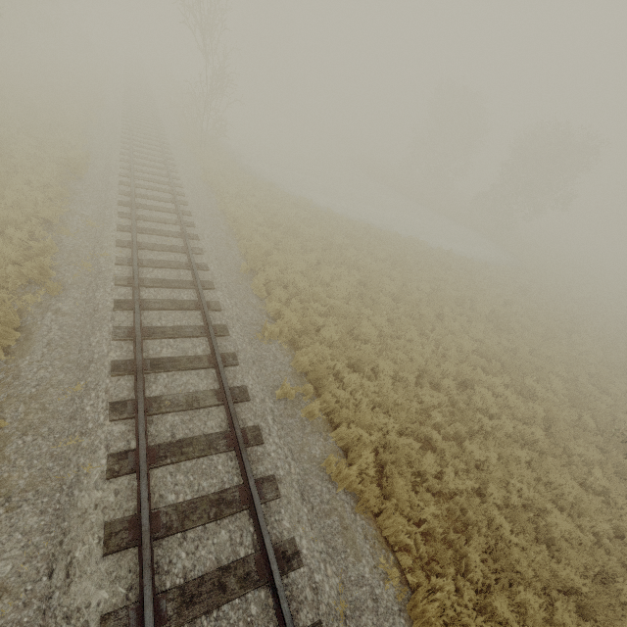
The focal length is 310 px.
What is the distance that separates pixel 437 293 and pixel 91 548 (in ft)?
49.5

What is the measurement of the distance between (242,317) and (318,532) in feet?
18.1

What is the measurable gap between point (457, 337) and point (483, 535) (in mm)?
7583

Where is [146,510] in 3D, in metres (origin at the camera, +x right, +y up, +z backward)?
(-2.32, -2.74, -4.35)

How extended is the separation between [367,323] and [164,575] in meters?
8.24

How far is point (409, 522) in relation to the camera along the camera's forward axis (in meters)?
6.20

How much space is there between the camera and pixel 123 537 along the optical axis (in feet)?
13.8

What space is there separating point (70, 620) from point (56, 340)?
15.7 ft

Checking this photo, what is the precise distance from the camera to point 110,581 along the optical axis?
387cm

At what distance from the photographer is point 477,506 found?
263 inches

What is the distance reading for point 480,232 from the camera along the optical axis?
34875 millimetres

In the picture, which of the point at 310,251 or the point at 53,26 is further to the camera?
the point at 53,26

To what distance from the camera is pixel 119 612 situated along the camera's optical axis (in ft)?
12.0

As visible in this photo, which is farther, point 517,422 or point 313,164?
point 313,164

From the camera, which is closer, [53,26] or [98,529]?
[98,529]

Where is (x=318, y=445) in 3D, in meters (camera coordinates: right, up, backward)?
(0.11, -2.75, -6.54)

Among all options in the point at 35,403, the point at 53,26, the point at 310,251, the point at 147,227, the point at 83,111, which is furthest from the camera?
the point at 53,26

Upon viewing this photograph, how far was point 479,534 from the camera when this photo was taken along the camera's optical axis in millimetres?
6562

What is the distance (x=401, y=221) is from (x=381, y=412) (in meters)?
22.3

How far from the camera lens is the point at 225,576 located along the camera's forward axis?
423 cm

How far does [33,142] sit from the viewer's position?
44.3 feet

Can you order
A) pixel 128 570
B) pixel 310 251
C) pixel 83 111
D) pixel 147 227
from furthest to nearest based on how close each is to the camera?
1. pixel 83 111
2. pixel 310 251
3. pixel 147 227
4. pixel 128 570

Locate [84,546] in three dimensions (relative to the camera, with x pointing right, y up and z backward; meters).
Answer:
(-2.96, -3.01, -4.05)
